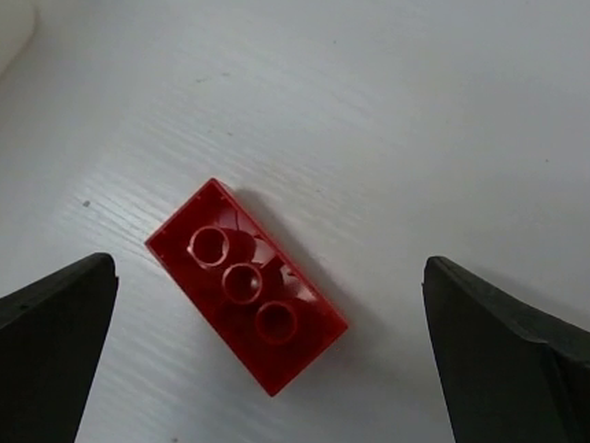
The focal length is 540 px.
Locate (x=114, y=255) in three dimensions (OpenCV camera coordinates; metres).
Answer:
(-0.067, 0.013, 0.198)

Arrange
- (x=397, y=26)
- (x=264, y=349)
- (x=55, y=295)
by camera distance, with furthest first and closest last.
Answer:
1. (x=397, y=26)
2. (x=264, y=349)
3. (x=55, y=295)

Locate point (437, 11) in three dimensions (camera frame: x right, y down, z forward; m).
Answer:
(0.050, -0.074, 0.186)

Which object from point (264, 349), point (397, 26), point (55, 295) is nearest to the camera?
point (55, 295)

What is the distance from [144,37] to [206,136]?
49 millimetres

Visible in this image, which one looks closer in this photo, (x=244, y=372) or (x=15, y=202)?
(x=244, y=372)

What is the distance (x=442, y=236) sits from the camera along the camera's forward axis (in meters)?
0.178

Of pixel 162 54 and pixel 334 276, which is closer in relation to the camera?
pixel 334 276

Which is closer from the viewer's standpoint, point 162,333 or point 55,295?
point 55,295

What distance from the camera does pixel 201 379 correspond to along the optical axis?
0.188 metres

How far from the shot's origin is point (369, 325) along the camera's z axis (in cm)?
17.9

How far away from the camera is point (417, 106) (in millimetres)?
184

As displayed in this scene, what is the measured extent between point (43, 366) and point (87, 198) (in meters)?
0.106

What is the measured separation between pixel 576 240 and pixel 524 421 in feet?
0.333

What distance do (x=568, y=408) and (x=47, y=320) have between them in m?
0.095

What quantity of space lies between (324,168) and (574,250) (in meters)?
0.084

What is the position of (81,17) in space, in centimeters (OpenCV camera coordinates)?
(-8.6, -8.2, 21.2)

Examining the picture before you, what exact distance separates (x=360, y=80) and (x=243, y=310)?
0.089m

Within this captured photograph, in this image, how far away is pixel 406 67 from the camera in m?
0.186

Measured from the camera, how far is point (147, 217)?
7.77 inches

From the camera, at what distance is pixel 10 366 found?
96 millimetres

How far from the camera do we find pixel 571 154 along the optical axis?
17.3 centimetres

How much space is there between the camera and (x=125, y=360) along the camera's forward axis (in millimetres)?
193
